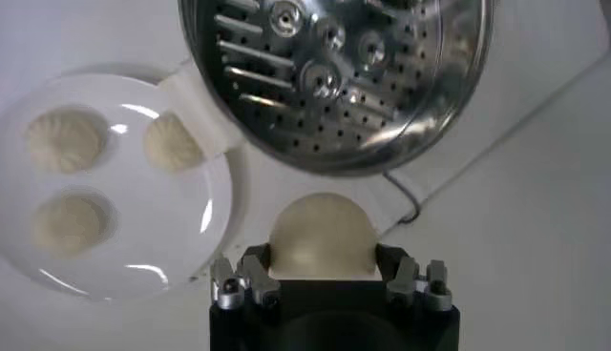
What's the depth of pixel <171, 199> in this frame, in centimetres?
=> ~47.4 cm
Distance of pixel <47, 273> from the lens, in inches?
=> ~17.7 in
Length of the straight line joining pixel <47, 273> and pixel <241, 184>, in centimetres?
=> ~30.3 cm
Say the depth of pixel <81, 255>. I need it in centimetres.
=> ~46.0 cm
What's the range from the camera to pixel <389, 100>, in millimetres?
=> ~361 mm
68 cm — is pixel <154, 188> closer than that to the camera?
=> Yes
